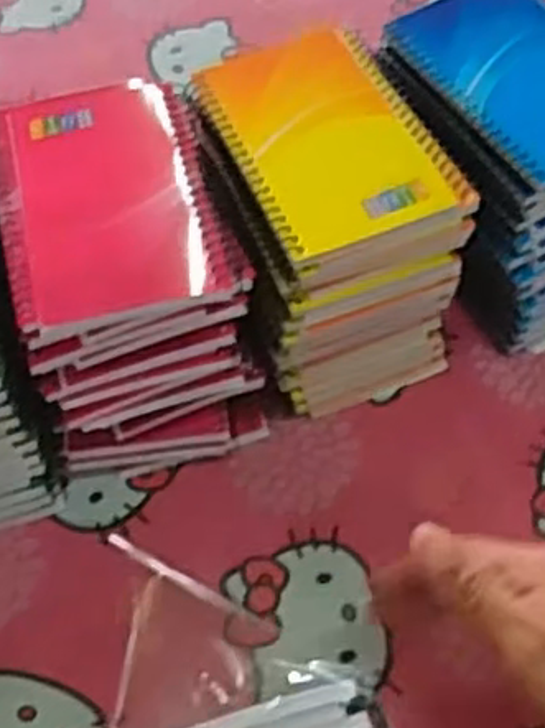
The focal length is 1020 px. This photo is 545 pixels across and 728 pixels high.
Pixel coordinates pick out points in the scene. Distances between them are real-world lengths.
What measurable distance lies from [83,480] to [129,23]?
1.208 feet

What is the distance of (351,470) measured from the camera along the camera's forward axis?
1.756 feet

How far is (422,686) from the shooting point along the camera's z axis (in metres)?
0.473

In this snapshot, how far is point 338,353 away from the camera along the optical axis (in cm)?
52.1

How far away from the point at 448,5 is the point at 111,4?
1.053 feet

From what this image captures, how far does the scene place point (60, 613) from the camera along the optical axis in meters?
0.501

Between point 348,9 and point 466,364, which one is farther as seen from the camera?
point 348,9

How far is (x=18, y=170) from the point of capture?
1.525 feet

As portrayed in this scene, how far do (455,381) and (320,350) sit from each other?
0.093 metres

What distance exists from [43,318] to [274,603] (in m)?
0.181

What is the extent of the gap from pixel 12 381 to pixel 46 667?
14.2 centimetres

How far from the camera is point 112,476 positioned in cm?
53.9

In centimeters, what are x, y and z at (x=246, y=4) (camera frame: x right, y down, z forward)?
(-2.0, -26.6, 74.0)

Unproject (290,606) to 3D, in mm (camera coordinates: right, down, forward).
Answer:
(9, 116, 501)

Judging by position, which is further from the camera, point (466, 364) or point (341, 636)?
point (466, 364)

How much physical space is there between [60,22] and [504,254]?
406mm

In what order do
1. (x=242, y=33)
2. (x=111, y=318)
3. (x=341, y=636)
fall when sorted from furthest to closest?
(x=242, y=33), (x=341, y=636), (x=111, y=318)

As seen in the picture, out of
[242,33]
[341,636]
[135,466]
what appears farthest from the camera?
[242,33]

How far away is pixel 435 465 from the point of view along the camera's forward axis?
0.534 metres

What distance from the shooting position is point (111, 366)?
465 mm

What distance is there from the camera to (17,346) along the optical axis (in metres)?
0.439

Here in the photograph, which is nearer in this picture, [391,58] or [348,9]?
[391,58]

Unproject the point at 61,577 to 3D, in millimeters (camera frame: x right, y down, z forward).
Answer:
(-104, 105, 511)
